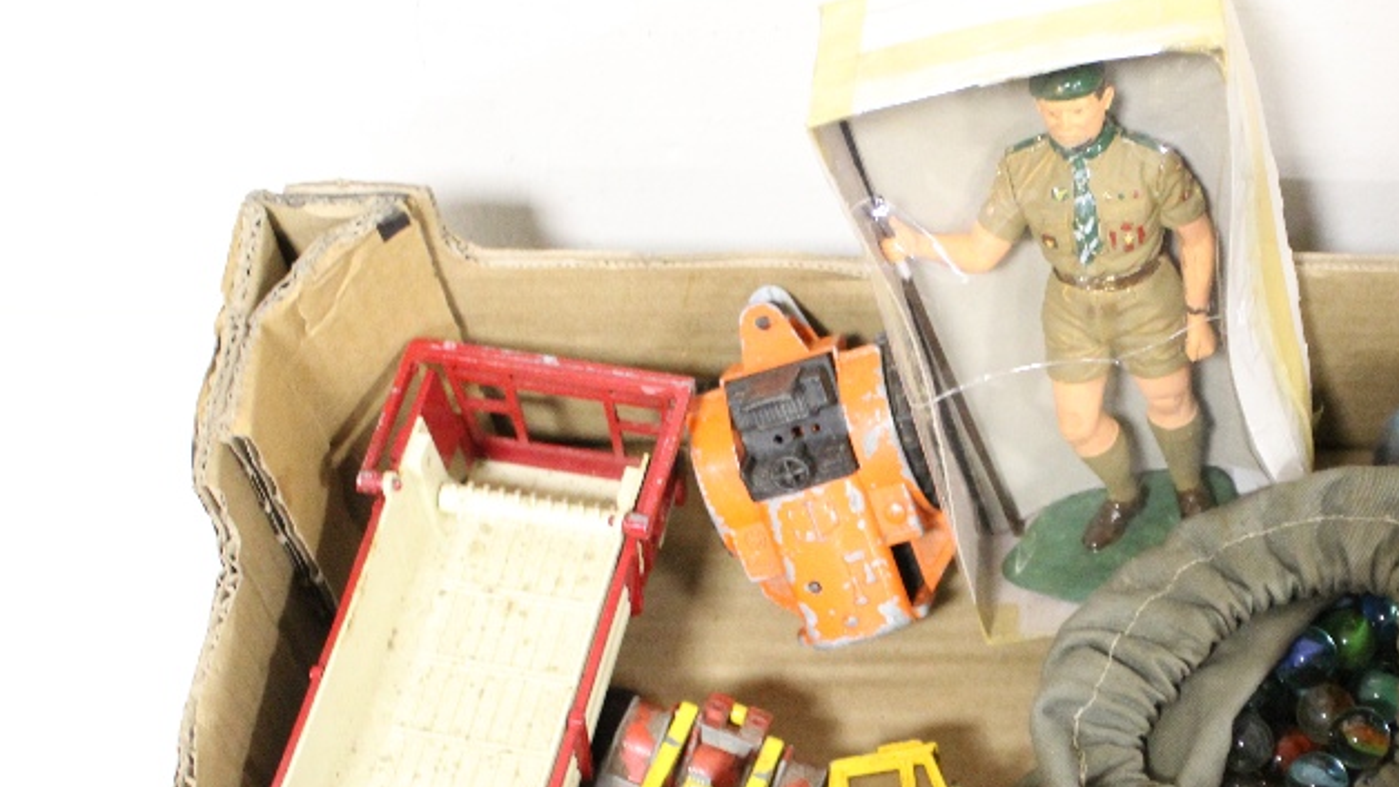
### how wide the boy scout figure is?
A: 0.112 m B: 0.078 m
B

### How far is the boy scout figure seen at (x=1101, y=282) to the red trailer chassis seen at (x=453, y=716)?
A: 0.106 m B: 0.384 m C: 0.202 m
C

